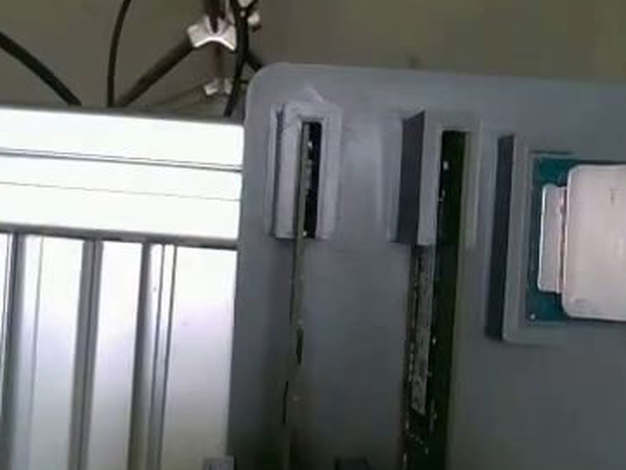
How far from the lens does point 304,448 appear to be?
0.199m

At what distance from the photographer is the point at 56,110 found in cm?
19.6

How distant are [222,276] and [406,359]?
0.192 feet

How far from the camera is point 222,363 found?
203 millimetres

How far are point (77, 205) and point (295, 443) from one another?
0.094 metres

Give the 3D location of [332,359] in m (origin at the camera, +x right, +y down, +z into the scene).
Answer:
(0.005, 0.036, 0.200)

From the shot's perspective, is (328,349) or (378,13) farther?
(378,13)

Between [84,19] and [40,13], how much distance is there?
6.8 cm

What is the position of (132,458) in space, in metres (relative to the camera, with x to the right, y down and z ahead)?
(-0.054, 0.067, 0.200)

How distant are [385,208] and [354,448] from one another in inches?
2.75

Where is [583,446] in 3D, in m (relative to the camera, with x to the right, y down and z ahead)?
(0.078, 0.062, 0.210)

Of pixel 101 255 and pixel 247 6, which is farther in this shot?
pixel 247 6

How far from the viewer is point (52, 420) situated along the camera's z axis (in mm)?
197

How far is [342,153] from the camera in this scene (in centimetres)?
19.9

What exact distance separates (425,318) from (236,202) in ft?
0.207

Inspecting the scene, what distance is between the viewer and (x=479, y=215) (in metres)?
0.202

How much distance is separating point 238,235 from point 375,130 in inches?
1.96

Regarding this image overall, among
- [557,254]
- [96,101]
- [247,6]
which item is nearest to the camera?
[557,254]

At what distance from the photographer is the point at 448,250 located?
181 mm

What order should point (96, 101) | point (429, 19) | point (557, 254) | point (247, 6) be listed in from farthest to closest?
point (429, 19)
point (96, 101)
point (247, 6)
point (557, 254)

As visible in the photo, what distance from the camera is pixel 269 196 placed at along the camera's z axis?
197mm

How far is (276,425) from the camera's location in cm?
19.8
